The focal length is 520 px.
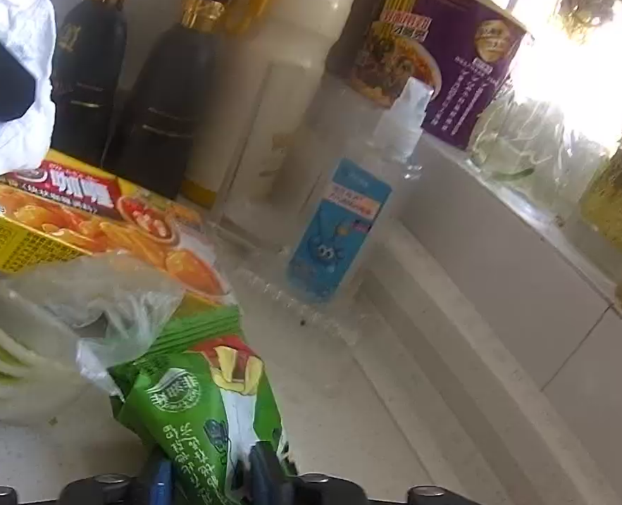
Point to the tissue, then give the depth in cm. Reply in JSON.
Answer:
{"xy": [3, 144], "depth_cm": 13.8}

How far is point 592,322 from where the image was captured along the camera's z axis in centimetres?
19.2

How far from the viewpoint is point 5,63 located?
123 mm

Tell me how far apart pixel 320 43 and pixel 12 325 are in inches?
9.06

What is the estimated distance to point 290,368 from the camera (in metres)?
0.229

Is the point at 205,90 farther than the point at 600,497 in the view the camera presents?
Yes

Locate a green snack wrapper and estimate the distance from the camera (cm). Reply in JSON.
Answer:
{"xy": [208, 406], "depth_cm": 11.8}

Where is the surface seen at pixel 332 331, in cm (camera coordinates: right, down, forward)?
(1.1, 4.0, 26.8)

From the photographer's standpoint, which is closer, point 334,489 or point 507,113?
point 334,489

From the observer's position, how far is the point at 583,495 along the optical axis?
0.555 feet

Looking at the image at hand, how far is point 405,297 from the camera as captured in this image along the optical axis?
258mm

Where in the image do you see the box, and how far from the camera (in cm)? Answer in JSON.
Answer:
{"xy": [19, 222], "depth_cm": 13.4}

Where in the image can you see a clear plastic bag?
(103, 293)

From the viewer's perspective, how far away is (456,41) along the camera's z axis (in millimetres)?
293

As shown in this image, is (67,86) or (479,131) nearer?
(67,86)

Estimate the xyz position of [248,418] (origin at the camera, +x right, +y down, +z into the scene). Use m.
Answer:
(-0.015, 0.041, 0.125)

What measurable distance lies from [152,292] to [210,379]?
3.1cm

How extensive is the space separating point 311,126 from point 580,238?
0.171m

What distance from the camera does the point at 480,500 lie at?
0.652 feet

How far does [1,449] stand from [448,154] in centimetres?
24.2

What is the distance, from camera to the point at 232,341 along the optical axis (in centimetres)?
14.2
